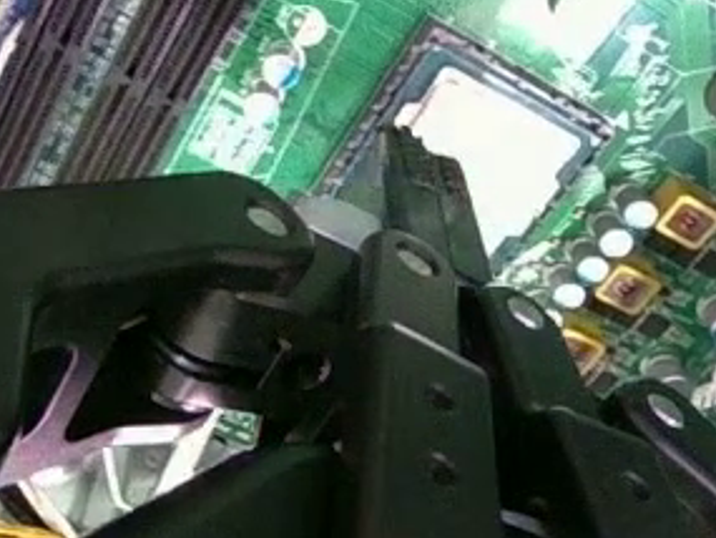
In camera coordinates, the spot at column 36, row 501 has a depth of 22.4 cm.
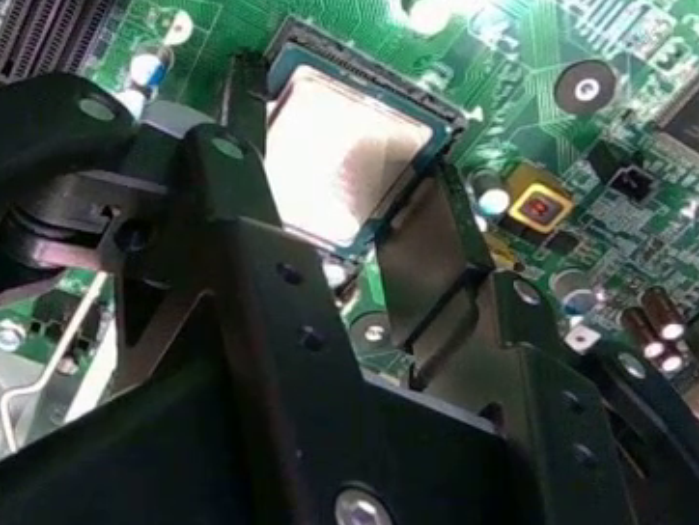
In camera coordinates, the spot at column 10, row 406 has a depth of 20.1 cm.
